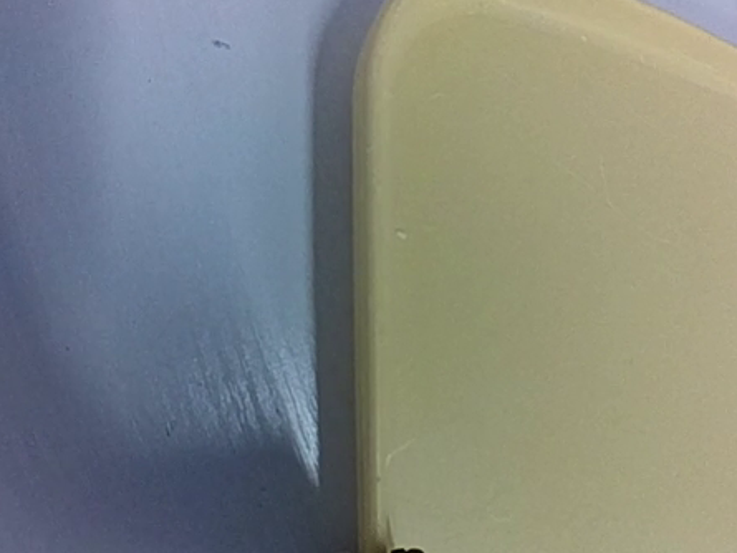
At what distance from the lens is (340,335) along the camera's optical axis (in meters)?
0.099

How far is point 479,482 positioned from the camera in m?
0.108

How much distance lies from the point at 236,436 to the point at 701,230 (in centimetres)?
12.8

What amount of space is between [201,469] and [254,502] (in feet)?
0.037

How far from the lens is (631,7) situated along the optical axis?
0.119 meters

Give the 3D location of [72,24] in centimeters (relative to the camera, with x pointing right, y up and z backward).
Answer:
(-5.1, 4.4, -8.1)

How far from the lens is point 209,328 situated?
9.1 cm

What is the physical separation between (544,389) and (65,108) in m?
0.107

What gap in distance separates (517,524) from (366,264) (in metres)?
0.066

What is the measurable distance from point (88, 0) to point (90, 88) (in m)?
0.017

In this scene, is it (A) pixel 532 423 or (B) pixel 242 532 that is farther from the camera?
(A) pixel 532 423

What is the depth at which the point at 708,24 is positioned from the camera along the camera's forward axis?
0.144 m

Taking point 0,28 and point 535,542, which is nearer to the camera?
point 0,28

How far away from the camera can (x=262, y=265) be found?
0.310 feet

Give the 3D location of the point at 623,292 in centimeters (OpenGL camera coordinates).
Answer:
(6.0, -0.3, -12.3)

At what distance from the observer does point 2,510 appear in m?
0.077

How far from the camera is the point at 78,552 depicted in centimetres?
8.2

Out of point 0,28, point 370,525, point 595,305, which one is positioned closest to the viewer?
point 0,28

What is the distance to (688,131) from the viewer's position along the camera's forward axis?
13.4 cm

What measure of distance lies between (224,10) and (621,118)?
0.305 feet

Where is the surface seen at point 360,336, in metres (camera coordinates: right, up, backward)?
(-0.001, -0.011, -0.100)

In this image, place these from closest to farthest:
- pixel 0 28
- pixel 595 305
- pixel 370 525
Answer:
1. pixel 0 28
2. pixel 370 525
3. pixel 595 305
